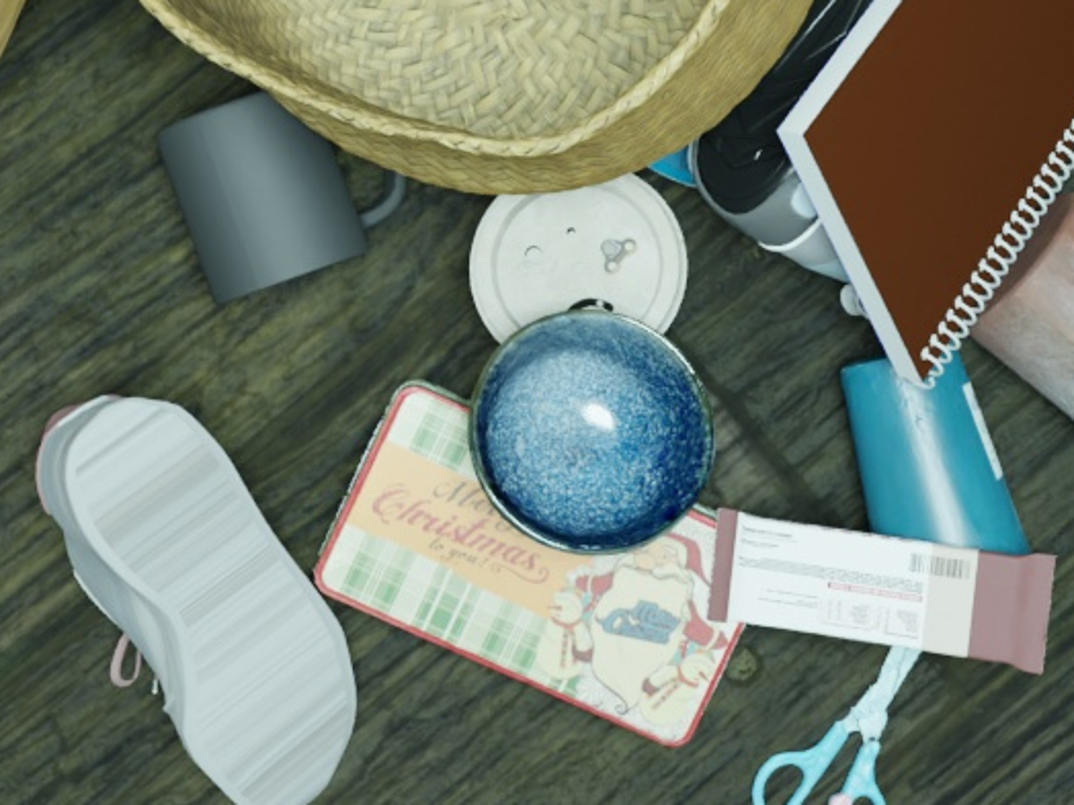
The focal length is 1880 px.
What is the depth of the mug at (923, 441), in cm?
92.7
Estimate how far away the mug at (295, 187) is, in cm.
91.3
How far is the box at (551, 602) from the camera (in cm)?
92.7
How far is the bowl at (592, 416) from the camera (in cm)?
87.6
